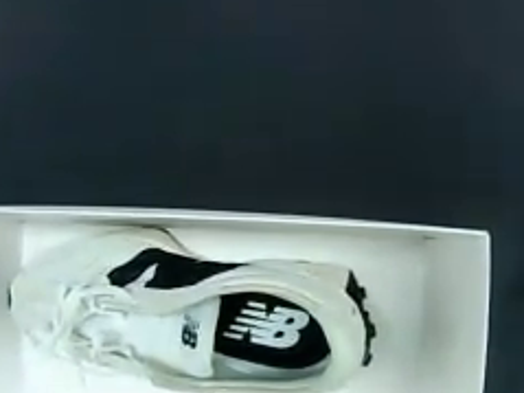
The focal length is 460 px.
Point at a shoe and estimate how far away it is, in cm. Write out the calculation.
Pixel: (119, 299)
Edges: (176, 389), (203, 260)
Size in pixels = √((203 − 176)² + (389 − 260)²) = 132 px
True size ≈ 8.8 cm
Depth = focal length × true size / size in pixels = 460 × 8.8 / 132 = 30.7 cm
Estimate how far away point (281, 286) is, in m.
0.289
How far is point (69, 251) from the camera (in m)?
0.326
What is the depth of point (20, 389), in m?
0.364
